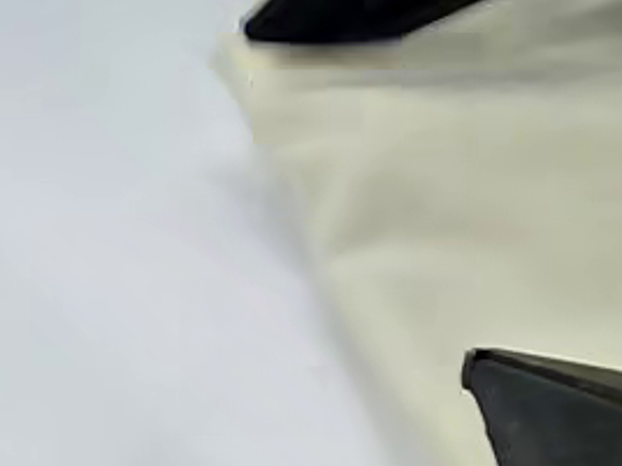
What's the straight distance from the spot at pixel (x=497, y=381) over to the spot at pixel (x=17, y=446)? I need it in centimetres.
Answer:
11 centimetres
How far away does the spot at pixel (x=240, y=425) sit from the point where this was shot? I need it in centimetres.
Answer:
15 centimetres
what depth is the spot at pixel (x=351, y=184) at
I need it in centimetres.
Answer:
20 centimetres
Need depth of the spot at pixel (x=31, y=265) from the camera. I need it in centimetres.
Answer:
20 centimetres
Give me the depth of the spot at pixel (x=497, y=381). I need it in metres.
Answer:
0.09 metres
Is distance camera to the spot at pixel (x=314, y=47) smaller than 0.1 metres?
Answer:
No
